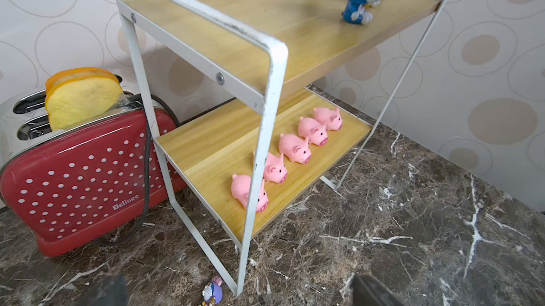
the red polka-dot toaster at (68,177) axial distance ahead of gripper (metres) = 0.208
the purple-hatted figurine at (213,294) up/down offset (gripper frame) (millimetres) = down: 236
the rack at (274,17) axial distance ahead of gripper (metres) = 0.173
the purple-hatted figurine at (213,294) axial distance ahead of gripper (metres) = 0.155
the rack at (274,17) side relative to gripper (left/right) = right
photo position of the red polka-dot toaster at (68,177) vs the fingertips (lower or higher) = higher
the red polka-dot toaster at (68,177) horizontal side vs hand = left
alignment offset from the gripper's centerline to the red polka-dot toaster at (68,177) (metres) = left: 0.228 and down: 0.083
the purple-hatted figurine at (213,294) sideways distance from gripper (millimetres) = left: 35
